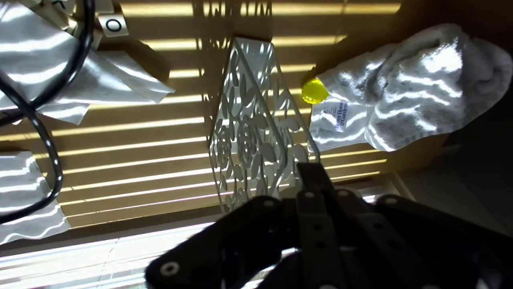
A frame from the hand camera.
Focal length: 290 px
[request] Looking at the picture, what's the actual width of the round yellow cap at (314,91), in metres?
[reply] 0.028 metres.
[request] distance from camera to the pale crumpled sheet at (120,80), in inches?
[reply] 10.5 inches.
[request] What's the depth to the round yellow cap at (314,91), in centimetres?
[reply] 34.1 centimetres.
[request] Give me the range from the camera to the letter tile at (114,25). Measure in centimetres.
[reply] 24.4 centimetres.
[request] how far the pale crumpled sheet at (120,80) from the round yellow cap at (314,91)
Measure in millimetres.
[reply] 205 millimetres.
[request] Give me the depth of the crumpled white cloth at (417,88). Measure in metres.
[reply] 0.332 metres.
